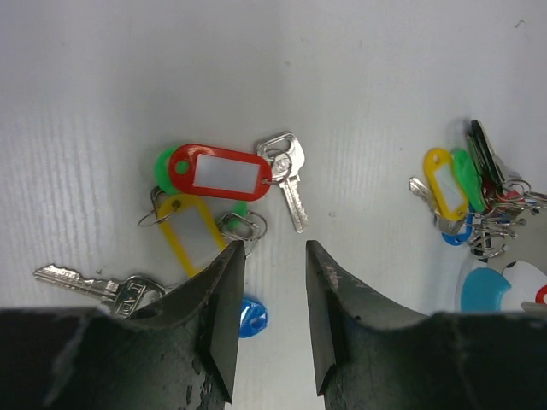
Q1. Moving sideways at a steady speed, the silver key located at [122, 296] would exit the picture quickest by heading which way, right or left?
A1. left

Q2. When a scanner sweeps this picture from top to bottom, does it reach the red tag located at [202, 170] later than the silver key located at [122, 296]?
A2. no

